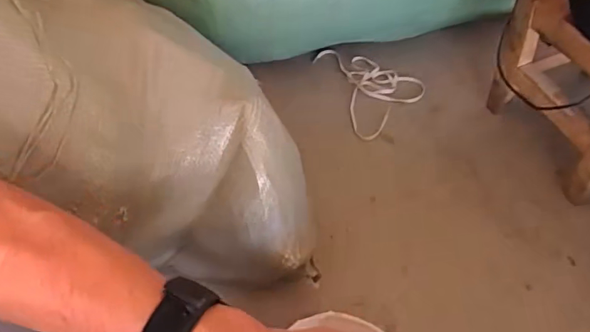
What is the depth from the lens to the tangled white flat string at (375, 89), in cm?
103.2
